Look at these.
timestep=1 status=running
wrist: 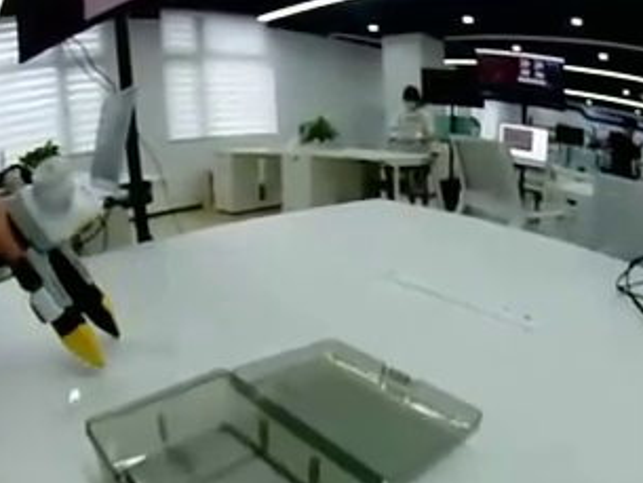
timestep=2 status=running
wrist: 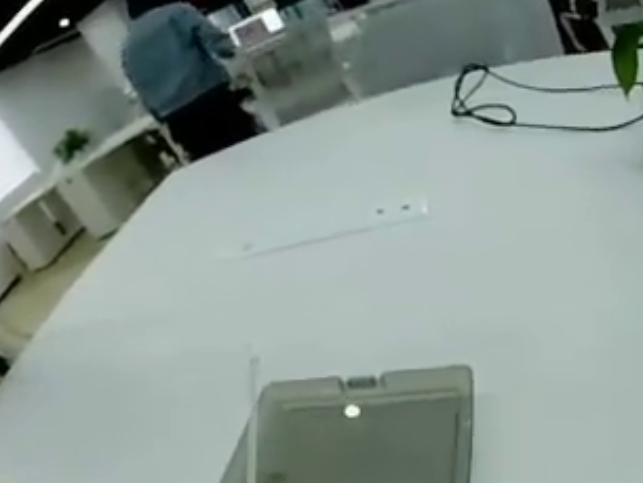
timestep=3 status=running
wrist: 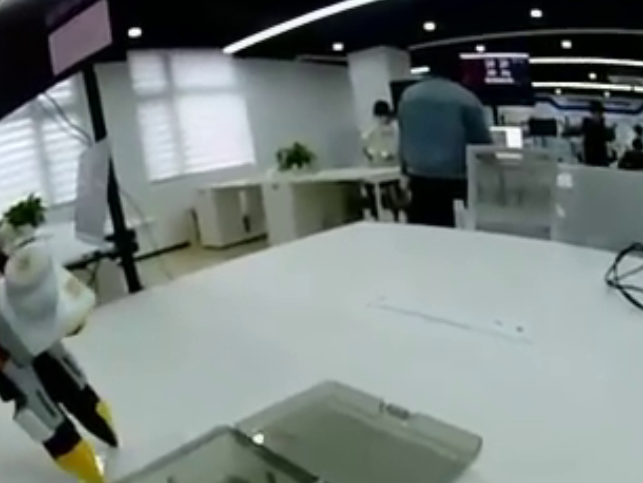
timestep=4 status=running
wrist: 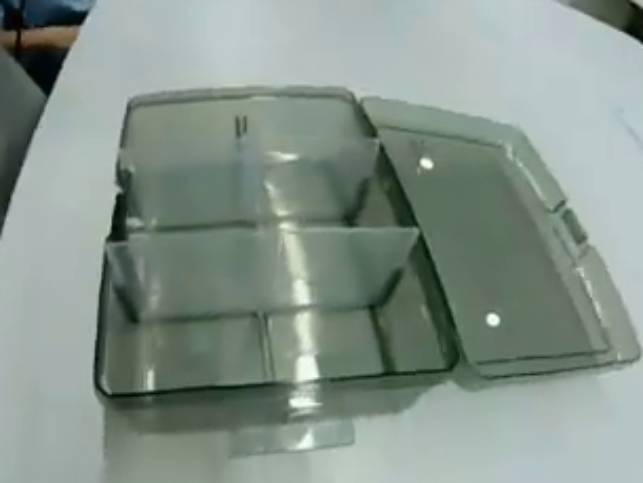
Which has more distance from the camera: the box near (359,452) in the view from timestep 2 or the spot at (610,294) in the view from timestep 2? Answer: the spot at (610,294) in the view from timestep 2
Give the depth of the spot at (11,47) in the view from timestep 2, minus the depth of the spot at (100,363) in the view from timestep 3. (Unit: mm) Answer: 4018 mm
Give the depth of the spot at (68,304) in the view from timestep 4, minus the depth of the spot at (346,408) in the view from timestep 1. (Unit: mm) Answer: -133 mm
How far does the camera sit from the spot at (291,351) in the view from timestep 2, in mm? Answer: 407 mm
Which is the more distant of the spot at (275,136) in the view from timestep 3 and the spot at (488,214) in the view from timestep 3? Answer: the spot at (275,136) in the view from timestep 3
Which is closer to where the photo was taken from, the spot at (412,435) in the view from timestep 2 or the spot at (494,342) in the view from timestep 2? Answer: the spot at (412,435) in the view from timestep 2
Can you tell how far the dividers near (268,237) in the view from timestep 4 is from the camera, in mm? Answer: 150 mm
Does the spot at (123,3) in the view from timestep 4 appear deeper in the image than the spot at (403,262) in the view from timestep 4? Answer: yep
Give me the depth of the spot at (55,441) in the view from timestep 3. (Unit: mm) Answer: 270 mm
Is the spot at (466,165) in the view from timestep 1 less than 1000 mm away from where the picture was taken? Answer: nope
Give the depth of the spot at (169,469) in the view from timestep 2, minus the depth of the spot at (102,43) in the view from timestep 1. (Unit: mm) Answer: -4001 mm
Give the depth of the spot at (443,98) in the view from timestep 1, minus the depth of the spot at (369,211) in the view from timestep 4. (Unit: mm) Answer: 3437 mm
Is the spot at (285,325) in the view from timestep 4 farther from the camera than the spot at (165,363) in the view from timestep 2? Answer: nope
